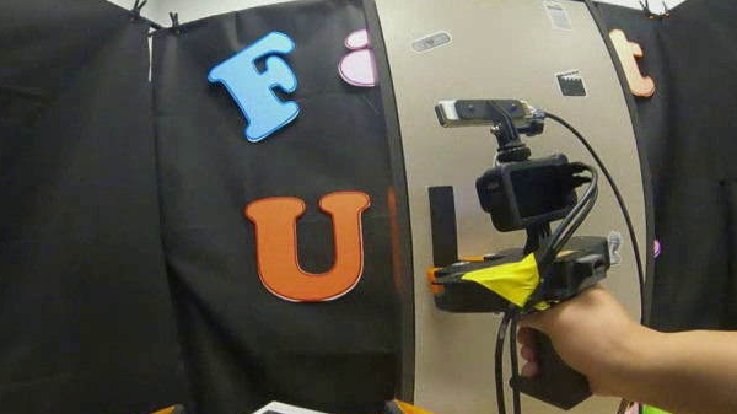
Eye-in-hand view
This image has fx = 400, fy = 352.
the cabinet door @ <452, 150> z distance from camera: 475 mm
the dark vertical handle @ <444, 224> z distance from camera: 464 mm
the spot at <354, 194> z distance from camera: 951 mm
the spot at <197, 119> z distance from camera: 979 mm
